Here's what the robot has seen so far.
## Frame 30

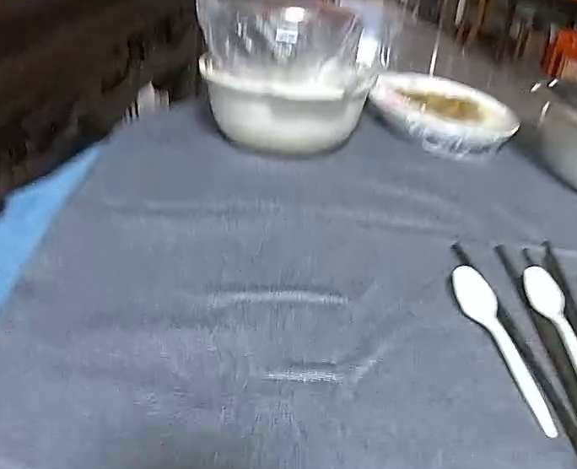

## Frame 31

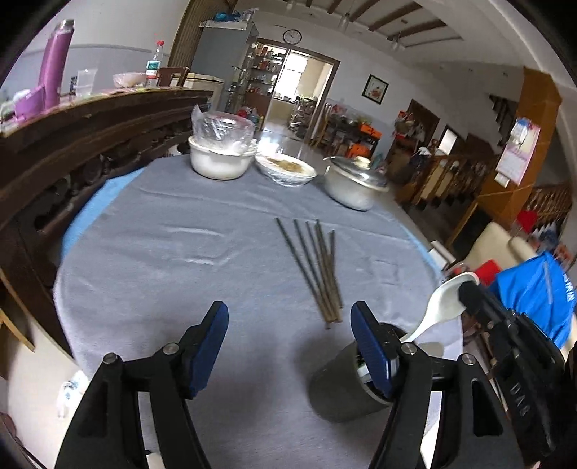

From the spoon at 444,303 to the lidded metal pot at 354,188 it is 49.3 centimeters.
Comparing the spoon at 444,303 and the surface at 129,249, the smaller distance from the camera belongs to the spoon at 444,303.
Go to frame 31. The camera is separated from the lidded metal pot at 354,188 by 57.8 centimeters.
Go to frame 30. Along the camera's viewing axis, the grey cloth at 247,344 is 31.5 centimeters out.
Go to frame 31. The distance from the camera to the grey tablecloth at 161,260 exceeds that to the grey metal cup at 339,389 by 12.4 centimeters.
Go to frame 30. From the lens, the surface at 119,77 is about 63.3 centimeters away.
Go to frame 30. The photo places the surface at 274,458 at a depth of 25.0 centimeters.
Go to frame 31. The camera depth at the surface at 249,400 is 18.1 centimeters.
